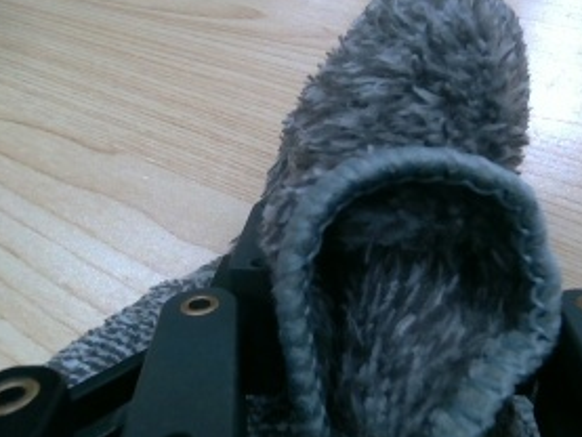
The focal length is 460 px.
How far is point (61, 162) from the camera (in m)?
0.15
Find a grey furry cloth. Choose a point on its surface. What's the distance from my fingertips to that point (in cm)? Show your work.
Where the fingertips would meet: at (368, 238), depth: about 11.2 cm
Grey furry cloth: at (417, 276), depth: about 7.3 cm
Forward = object depth - fingertip depth = 7.3 - 11.2 = -3.9 cm
Right of the fingertips: about 0.5 cm
Down from the fingertips: about 0.3 cm
Straight-line distance = sqrt(forward^2 + right^2 + down^2) = sqrt((-3.9)^2 + 0.5^2 + 0.3^2) = 3.9 cm
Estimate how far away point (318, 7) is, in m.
0.21
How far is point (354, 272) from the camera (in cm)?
7.6
